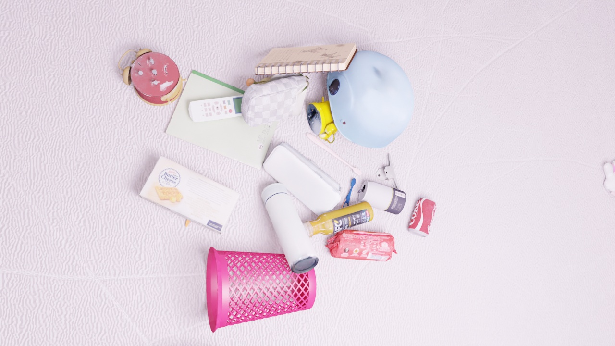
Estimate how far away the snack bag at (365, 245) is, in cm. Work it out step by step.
Opposite edges: (326, 245), (395, 250)
Real size parallel to the image plane ≈ 17.7 cm
Apparent size = √((395 − 326)² + (250 − 245)²) = 69 px
Focal length ≈ 440 px
Distance = focal length × real size / apparent size = 440 × 17.7 / 69 = 112.9 cm
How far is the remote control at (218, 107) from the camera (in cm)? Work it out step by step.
Opposite edges: (188, 112), (241, 105)
Real size parallel to the image plane ≈ 13.3 cm
Apparent size = √((241 − 188)² + (112 − 105)²) = 53 px
Distance = focal length × real size / apparent size = 440 × 13.3 / 53 = 110.4 cm
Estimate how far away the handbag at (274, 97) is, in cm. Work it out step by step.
Opposite edges: (241, 108), (305, 92)
Real size parallel to the image plane ≈ 16.4 cm
Apparent size = √((305 − 241)² + (108 − 92)²) = 66 px
Distance = focal length × real size / apparent size = 440 × 16.4 / 66 = 109.3 cm
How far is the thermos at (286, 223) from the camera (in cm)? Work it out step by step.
Opposite edges: (271, 184), (307, 272)
Real size parallel to the image plane ≈ 22.1 cm
Apparent size = √((307 − 271)² + (272 − 184)²) = 95 px
Distance = focal length × real size / apparent size = 440 × 22.1 / 95 = 102.4 cm
